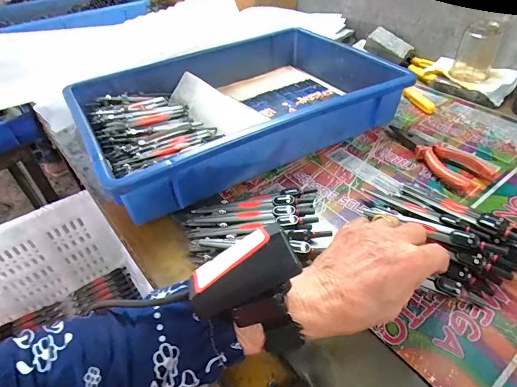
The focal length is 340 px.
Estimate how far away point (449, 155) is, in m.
0.43
